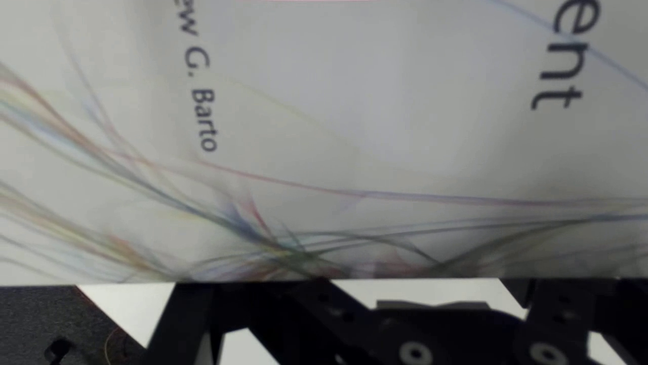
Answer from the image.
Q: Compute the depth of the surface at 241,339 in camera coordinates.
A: It's 8.9 in away.
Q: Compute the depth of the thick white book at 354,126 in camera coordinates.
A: It's 3.2 in away.
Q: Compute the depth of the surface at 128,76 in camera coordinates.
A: It's 2.9 in away.
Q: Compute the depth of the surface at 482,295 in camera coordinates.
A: It's 8.2 in away.
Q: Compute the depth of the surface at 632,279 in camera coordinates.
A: It's 4.1 in away.
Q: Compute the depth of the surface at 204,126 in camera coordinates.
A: It's 3.1 in away.
